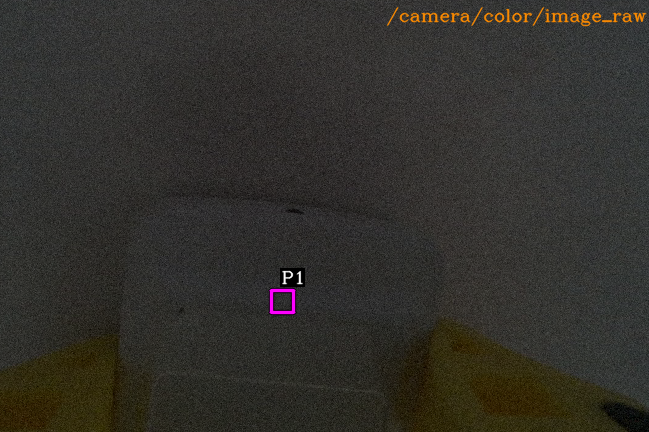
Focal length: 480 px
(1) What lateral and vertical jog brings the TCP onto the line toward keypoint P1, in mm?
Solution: Right: 3 millimeters, up: 18 millimeters.
